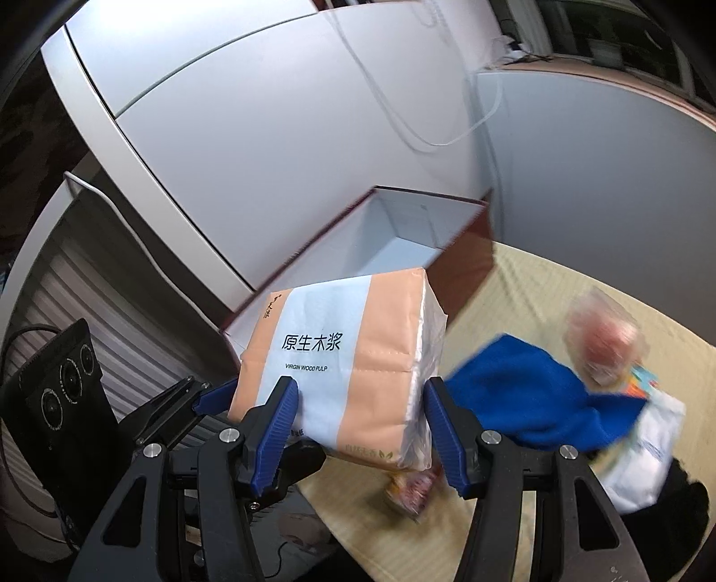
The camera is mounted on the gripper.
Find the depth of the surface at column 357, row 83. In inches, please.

Approximately 12.1 inches.

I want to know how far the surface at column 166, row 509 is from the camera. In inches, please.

That's 1.7 inches.

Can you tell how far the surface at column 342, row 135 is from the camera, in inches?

About 13.3 inches from the camera.

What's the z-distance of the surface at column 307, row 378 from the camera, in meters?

That's 0.113 meters.

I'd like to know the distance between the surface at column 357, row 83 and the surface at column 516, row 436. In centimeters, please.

I'd say 47.3 centimeters.

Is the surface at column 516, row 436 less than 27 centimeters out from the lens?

Yep

